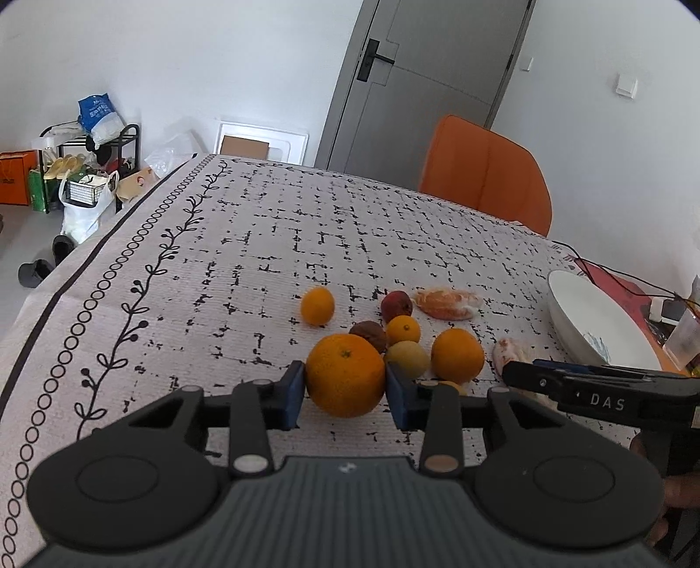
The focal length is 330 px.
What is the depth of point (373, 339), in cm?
18.6
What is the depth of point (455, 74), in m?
1.30
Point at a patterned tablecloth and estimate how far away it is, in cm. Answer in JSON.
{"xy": [219, 271], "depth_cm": 22.0}
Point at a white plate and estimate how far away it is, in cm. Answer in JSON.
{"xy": [600, 321], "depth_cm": 31.6}
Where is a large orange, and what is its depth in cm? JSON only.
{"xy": [346, 375], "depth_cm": 12.1}
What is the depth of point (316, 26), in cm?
114.5
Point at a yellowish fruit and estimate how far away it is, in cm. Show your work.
Pixel: (409, 358)
Opposite edges: (392, 345), (427, 370)
Size in the image = sqrt((427 - 392)^2 + (370 - 345)^2) = 43 px
Real size ≈ 2.6 cm
Depth = focal length * real size / size in the image = 330 * 2.6 / 43 = 20.0 cm
